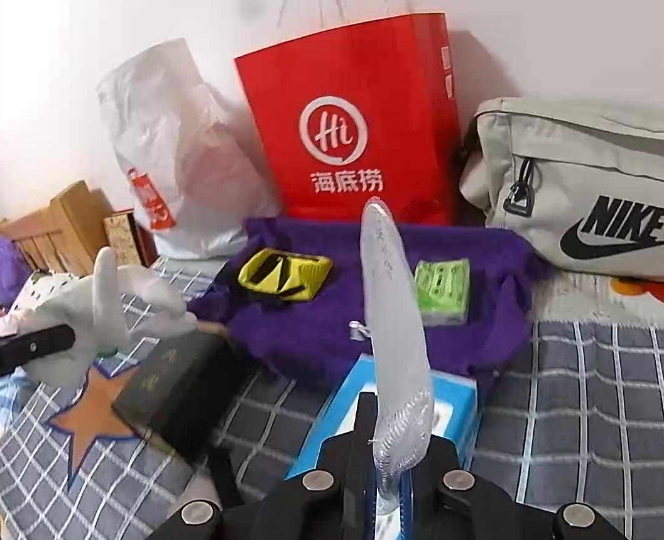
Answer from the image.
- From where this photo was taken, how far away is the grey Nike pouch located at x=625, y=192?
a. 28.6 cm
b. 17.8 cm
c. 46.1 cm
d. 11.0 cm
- a. 28.6 cm
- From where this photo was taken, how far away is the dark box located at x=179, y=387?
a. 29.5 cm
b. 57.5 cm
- a. 29.5 cm
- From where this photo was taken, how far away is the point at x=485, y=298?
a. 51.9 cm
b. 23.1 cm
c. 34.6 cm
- c. 34.6 cm
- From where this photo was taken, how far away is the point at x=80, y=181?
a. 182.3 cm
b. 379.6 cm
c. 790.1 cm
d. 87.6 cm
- d. 87.6 cm
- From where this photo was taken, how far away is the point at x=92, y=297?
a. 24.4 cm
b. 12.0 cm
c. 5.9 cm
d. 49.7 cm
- a. 24.4 cm
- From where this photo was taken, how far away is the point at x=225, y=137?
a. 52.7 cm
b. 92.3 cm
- a. 52.7 cm
